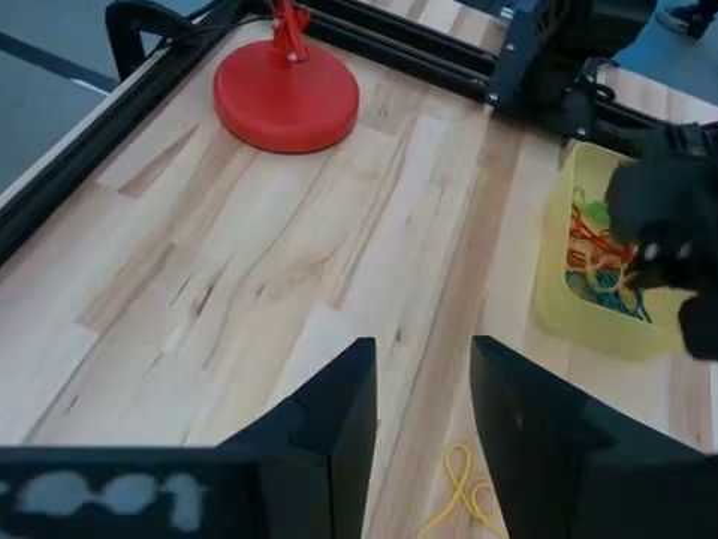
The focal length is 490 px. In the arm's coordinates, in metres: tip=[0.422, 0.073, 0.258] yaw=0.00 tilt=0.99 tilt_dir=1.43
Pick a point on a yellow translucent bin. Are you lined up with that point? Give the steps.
Yellow translucent bin: at (628, 337)
Where the gripper would land if lowered straight down: (320, 530)
Offset right in the image ≈ 0.237 m
Offset up in the image ≈ 0.141 m
Image right, in the arm's axes = (cos(yaw), sin(yaw)) = (cos(0.00), sin(0.00)) = (1.000, 0.000)
Image up, in the arm's axes = (-sin(yaw), cos(yaw)) = (0.000, 1.000)
Move = offset right × image right + offset up × image up = 0.237 × (1.000, 0.000) + 0.141 × (0.000, 1.000) = (0.237, 0.141) m
Target = tip + move = (0.422, 0.073) + (0.237, 0.141) = (0.659, 0.214) m
Length of the move = √(0.237² + 0.141²) = 0.276 m
Lined up (within 0.02 m)? 0.276 ≥ 0.02, so no
